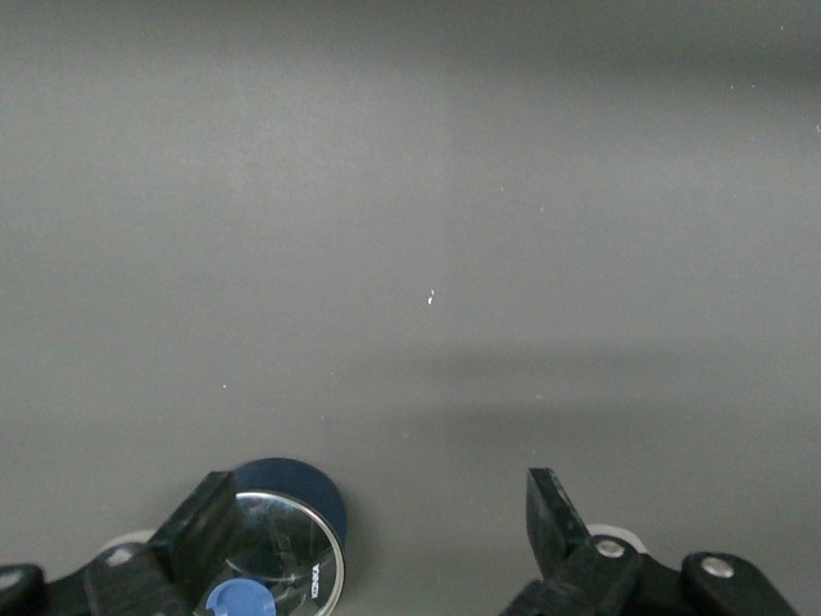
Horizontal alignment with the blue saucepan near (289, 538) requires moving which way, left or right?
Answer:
left
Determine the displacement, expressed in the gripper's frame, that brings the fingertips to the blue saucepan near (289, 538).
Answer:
left 11.1 cm, down 18.0 cm and forward 29.6 cm
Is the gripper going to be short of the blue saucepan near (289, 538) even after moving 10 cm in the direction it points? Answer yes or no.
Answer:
yes
